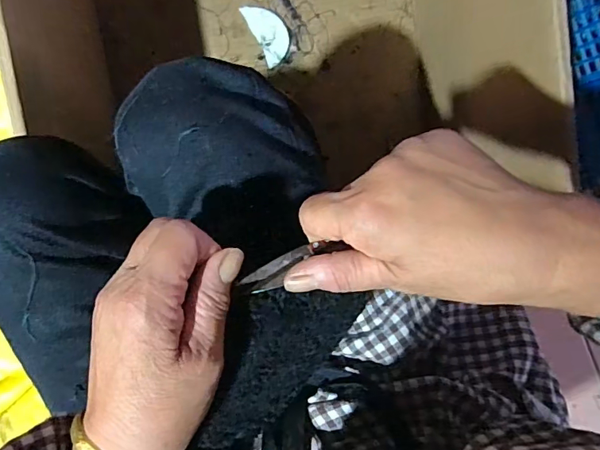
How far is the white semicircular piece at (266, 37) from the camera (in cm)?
68.4
